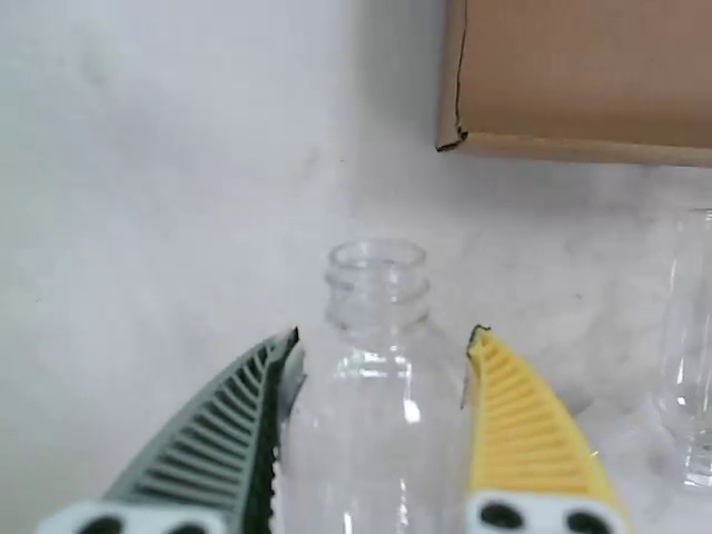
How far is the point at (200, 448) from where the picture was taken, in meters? 0.090 m
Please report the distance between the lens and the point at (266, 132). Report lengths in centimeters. 21.6 cm
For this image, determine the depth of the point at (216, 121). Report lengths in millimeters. 216 mm
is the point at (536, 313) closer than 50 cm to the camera yep
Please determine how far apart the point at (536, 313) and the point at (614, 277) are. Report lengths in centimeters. 3.7 cm
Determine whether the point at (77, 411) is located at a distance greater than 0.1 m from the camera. yep
